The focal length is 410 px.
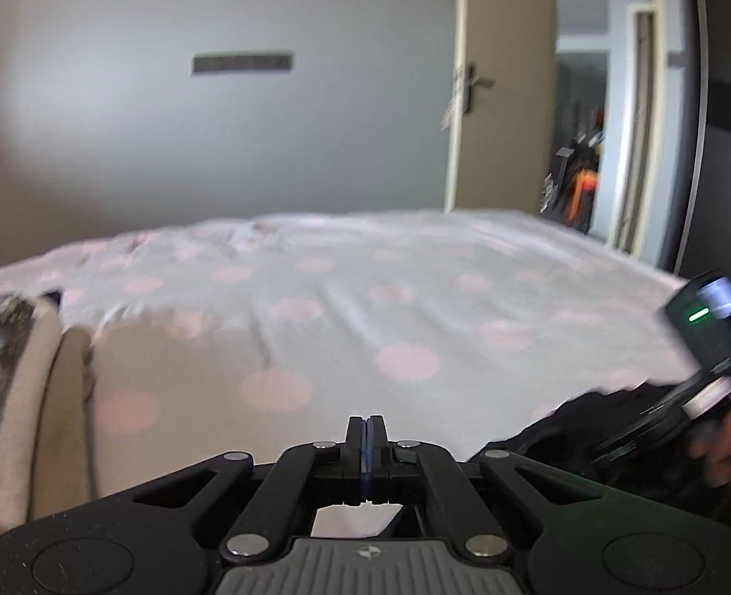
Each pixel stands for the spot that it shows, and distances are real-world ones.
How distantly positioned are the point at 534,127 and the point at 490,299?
6.420 feet

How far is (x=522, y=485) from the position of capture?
0.08 metres

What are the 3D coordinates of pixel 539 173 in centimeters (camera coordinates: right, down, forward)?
(107.3, -78.5, 227.9)

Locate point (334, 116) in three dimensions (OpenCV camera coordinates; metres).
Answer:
(-0.142, -0.841, 1.755)

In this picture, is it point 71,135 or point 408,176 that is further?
point 408,176

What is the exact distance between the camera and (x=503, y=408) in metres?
0.39

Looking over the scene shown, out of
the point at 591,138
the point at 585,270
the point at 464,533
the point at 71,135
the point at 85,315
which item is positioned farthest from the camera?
the point at 591,138

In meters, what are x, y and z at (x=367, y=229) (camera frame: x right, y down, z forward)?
(0.005, -0.169, 0.997)

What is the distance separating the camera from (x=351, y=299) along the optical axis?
0.61 m

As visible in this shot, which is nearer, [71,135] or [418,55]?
[71,135]

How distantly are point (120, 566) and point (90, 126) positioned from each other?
1893 mm

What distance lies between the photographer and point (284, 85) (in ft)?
5.32

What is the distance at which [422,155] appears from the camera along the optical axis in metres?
1.96

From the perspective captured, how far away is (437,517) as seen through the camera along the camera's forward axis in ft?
0.24

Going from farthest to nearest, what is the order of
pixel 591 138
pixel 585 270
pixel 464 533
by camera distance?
pixel 591 138, pixel 585 270, pixel 464 533

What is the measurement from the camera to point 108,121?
53.75 inches

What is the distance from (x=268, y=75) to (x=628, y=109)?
280.5 cm

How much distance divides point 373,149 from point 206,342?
1612 mm

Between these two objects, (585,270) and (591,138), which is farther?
(591,138)

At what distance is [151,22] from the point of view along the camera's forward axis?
4.184ft

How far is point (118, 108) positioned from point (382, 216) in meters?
1.27

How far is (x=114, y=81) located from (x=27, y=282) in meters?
1.16

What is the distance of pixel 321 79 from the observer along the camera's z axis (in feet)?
5.49
